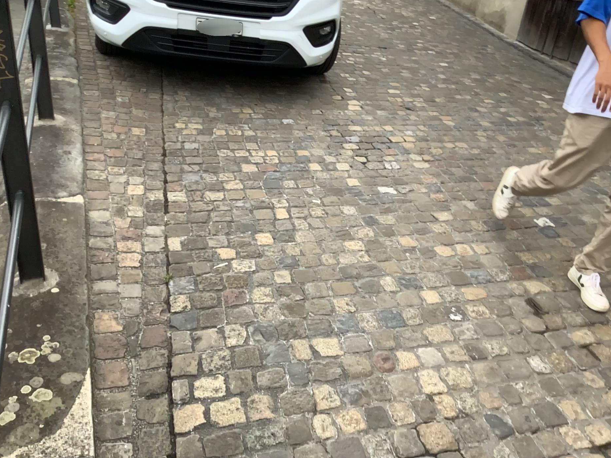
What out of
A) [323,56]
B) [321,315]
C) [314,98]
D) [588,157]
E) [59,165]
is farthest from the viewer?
[314,98]

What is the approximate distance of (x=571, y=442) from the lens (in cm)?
163

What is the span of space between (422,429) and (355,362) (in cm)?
32

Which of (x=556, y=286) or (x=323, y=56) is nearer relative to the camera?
(x=556, y=286)

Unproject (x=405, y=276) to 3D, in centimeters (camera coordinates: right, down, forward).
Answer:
(44, 21, 230)

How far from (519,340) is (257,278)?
1.06 metres

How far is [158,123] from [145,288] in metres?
1.68

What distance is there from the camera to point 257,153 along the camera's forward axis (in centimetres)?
321

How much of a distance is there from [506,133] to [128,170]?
2.90m

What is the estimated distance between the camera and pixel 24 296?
176 centimetres

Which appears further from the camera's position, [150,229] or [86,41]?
[86,41]

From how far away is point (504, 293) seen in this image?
7.46 feet

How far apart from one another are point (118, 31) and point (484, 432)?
338 centimetres

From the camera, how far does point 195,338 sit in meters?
1.85

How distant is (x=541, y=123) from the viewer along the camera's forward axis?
15.0 feet

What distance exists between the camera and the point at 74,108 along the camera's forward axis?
10.9 ft

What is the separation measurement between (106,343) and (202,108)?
2356mm

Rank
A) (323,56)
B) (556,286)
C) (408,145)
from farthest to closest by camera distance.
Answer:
1. (323,56)
2. (408,145)
3. (556,286)

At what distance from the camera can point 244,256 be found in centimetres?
229

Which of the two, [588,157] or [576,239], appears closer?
[588,157]

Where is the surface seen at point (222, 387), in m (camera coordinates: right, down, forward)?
(-0.26, 0.51, 1.67)

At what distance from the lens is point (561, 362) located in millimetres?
1938

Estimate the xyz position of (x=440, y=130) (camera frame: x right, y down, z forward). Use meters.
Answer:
(1.02, -0.74, 3.96)
